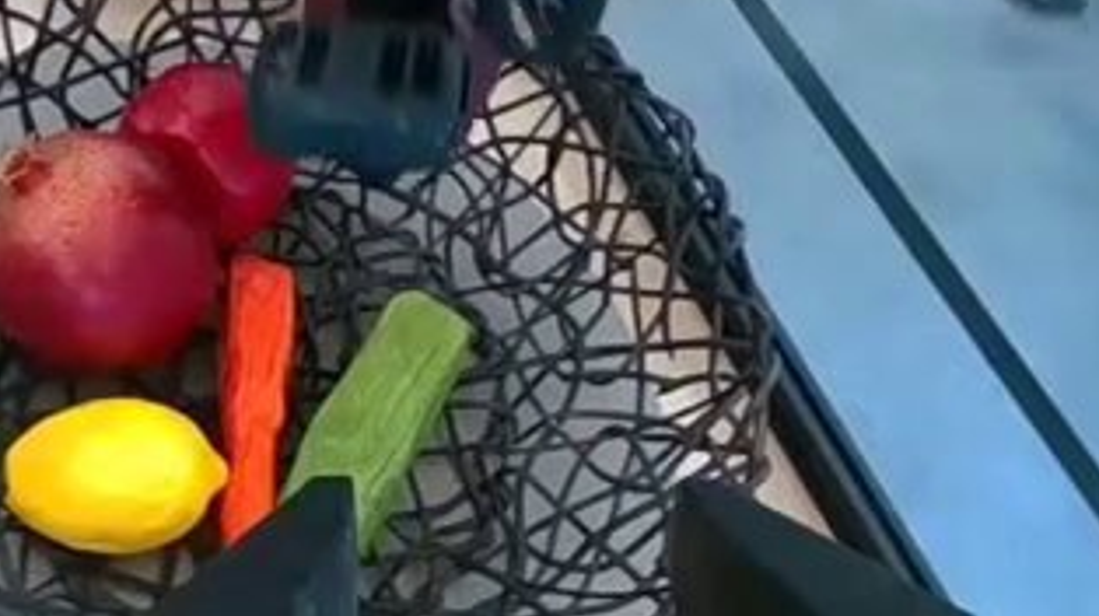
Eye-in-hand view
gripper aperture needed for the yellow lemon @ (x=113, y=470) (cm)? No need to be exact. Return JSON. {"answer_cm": 7}
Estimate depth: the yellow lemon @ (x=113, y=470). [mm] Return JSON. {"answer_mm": 354}
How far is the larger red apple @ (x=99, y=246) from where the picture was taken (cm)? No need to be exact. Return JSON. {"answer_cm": 36}
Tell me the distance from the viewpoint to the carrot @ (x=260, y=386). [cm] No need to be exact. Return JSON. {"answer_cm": 40}
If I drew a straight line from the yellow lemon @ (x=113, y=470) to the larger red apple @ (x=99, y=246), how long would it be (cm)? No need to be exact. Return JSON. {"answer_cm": 7}
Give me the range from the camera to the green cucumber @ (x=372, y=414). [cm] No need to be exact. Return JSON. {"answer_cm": 40}
